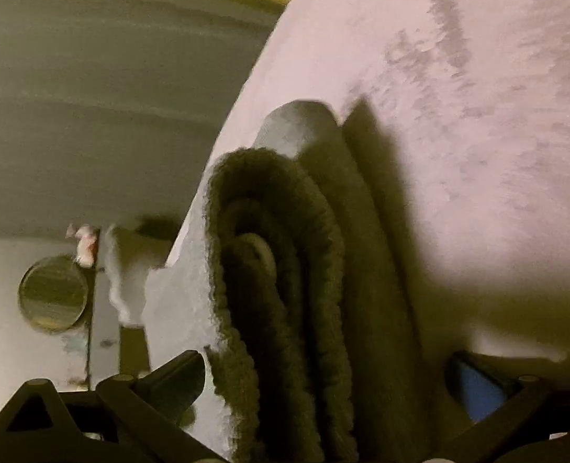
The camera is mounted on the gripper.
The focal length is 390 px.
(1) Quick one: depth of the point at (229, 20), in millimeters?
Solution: 993
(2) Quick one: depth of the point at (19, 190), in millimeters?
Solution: 1508
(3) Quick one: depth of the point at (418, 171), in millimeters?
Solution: 130
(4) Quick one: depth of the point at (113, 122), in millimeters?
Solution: 1259
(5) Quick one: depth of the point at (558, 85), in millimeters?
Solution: 79
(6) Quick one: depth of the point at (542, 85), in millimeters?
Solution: 84
